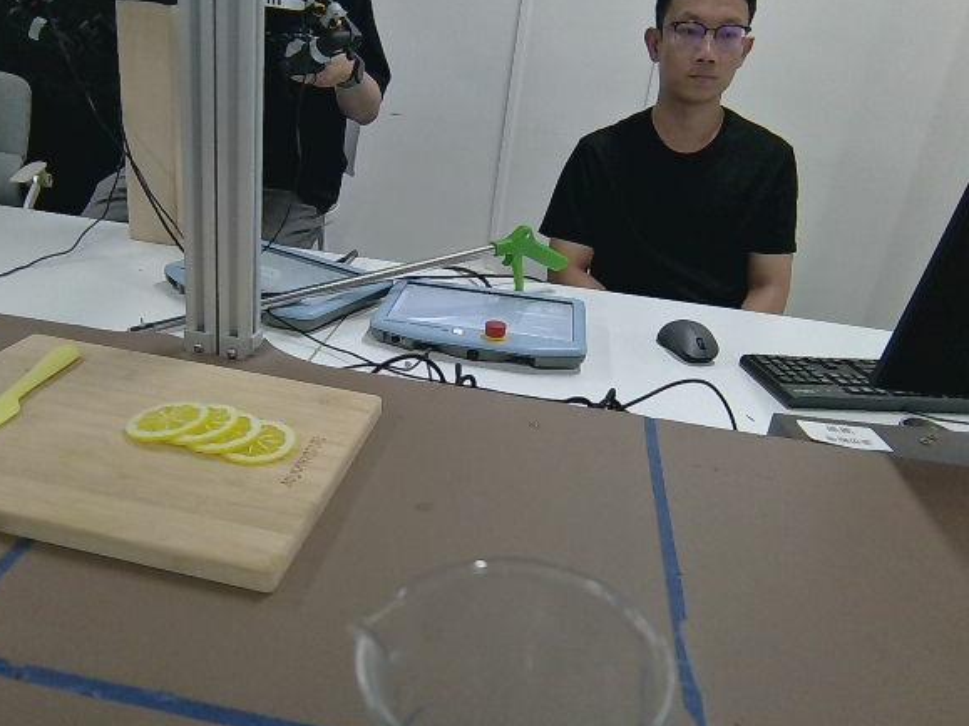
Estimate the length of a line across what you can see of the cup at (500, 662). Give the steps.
True span: about 5.1 cm
Endpoints: (355, 662), (671, 662)
Span in the image = 671 - 355 = 316 px
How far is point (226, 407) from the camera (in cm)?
59.1
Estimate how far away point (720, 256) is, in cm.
156.5
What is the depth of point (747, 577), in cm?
50.9
